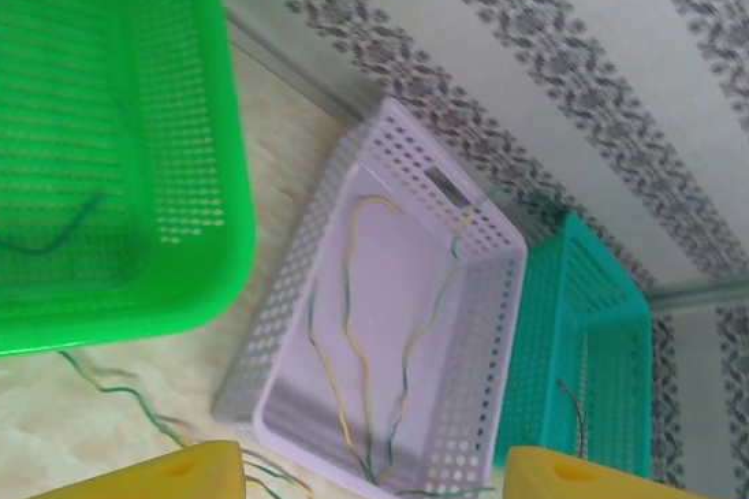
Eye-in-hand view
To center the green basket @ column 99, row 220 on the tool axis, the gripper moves 0.20 metres to the left and 0.06 metres down.
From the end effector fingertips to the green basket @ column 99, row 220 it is 0.35 metres.
